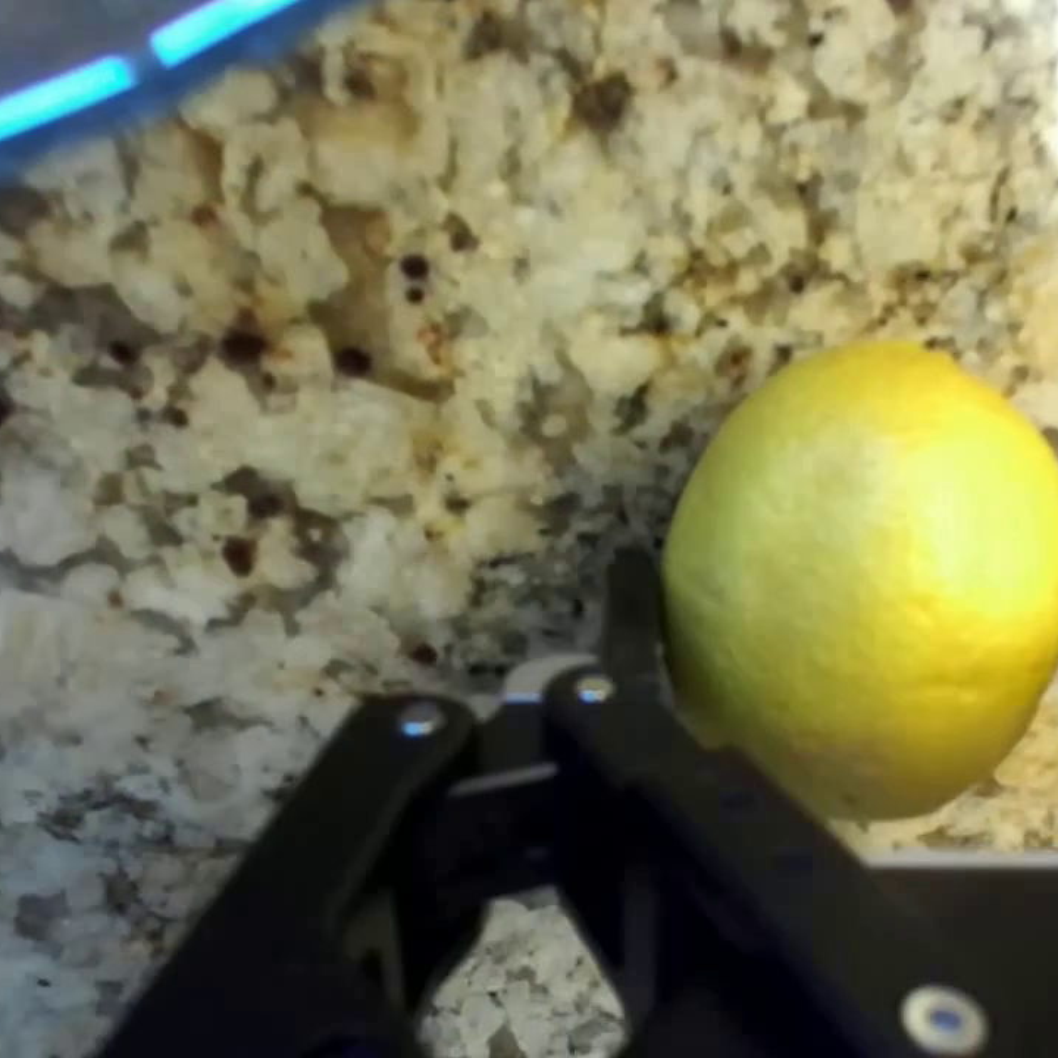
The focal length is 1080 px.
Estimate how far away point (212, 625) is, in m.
0.174
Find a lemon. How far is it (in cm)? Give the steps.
Pixel: (877, 531)
Opposite edges: (698, 465), (1043, 689)
Span in pixels = √((1043 − 698)² + (689 − 465)²) = 411 px
True span ≈ 5.4 cm
Distance from the camera = focal length × true span ÷ span in pixels = 1080 × 5.4 ÷ 411 = 14.2 cm
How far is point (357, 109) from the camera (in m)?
0.148
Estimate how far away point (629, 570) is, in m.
0.155
